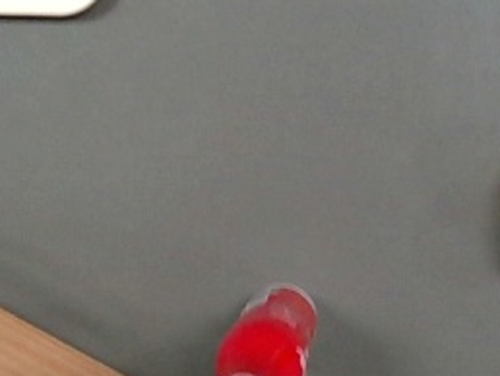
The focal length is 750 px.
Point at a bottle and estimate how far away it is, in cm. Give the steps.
Location: (262, 355)
Opposite edges: (220, 353), (305, 373)
Apparent span = √((305 − 220)² + (373 − 353)²) = 87 px
Physical span ≈ 4.9 cm
Distance = focal length × physical span / apparent span = 750 × 4.9 / 87 = 42.2 cm
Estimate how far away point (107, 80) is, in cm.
51.7
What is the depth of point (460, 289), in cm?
53.2
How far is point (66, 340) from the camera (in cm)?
54.7
